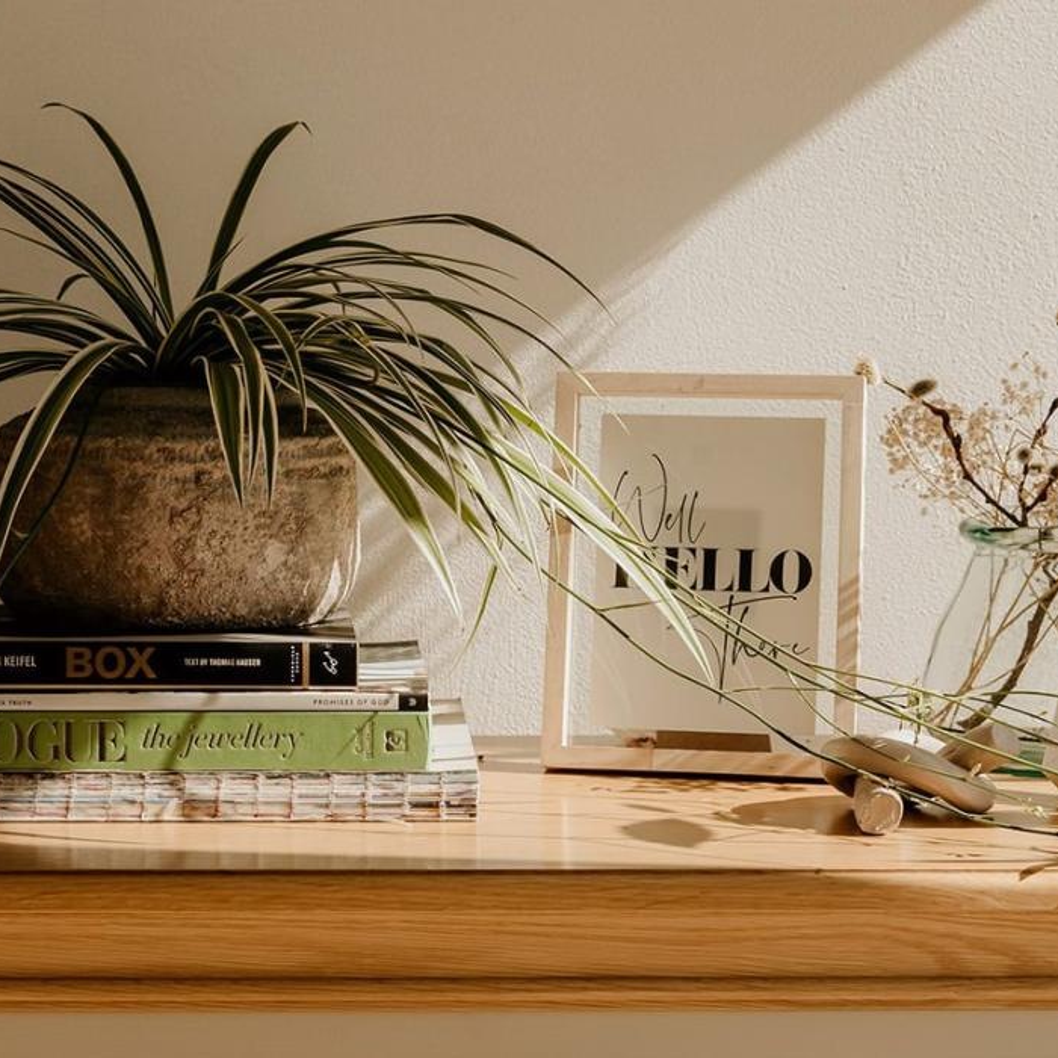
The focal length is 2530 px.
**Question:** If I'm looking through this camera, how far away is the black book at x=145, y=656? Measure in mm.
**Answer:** That's 1409 mm.

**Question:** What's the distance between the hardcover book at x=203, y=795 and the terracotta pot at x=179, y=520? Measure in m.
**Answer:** 0.155 m

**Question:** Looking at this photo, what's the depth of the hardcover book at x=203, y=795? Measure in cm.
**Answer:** Close to 141.8 cm.

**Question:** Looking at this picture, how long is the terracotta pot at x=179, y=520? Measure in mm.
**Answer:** Probably 191 mm.

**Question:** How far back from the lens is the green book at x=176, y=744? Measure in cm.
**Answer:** Depth: 141.3 cm.

